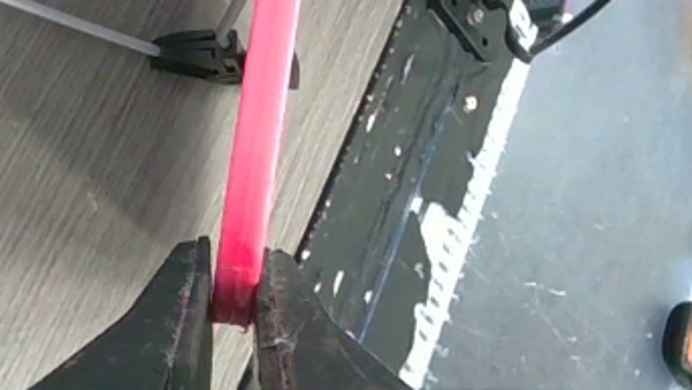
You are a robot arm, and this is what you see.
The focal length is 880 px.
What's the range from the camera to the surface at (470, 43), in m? 0.560 m.
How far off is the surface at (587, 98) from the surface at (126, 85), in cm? 42.5 cm.
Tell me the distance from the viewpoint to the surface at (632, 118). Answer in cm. 75.3 cm.
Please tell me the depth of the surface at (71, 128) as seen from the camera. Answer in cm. 35.2 cm.
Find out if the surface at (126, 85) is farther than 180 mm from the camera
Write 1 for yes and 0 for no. 1
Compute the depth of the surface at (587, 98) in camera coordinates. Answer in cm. 69.2 cm.
